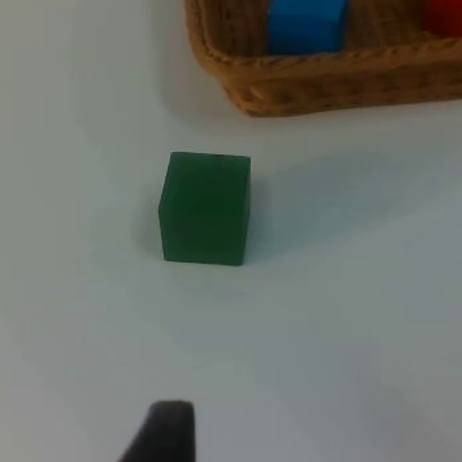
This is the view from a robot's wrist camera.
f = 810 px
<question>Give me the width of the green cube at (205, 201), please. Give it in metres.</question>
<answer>0.051 metres</answer>
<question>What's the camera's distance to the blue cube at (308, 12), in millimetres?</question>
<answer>562 millimetres</answer>
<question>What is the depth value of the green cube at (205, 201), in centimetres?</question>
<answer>47.0 centimetres</answer>
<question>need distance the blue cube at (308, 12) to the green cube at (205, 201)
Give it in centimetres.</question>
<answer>17.7 centimetres</answer>
